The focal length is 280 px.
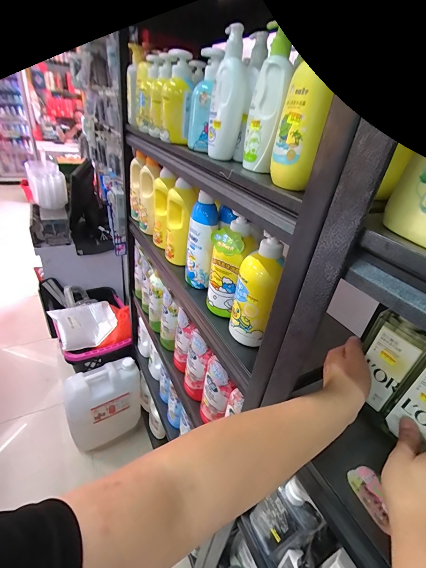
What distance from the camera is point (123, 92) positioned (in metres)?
0.900

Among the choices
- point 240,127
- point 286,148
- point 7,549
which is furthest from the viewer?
point 240,127

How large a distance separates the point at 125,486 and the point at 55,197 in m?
1.989

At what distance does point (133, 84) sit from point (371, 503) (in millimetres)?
1066

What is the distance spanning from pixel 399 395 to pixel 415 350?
74mm

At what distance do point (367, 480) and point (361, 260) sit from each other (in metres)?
0.304

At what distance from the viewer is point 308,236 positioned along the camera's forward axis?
31.4 centimetres

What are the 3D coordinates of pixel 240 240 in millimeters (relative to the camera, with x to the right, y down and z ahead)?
(52, -81, 523)

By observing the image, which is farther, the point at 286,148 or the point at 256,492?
the point at 286,148

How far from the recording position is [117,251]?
1572 mm

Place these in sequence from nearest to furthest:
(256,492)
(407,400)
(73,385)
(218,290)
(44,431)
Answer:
(256,492), (407,400), (218,290), (73,385), (44,431)

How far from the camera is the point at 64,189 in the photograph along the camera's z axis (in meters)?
1.820

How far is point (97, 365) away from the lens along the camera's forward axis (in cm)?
148.9

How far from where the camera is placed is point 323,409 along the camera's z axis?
0.363 metres

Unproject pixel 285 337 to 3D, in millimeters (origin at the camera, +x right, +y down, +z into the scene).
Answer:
(97, 71, 373)

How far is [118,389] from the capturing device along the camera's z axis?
1.368m

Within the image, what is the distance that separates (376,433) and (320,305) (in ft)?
1.019

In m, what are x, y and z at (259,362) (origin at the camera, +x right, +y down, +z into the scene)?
(0.073, 0.122, 0.435)

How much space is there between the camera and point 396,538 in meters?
0.289

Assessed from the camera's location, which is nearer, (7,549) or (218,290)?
(7,549)

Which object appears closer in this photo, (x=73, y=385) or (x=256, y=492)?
(x=256, y=492)

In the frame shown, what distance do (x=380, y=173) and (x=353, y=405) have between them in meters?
0.299

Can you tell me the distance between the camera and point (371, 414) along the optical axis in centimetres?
47.4
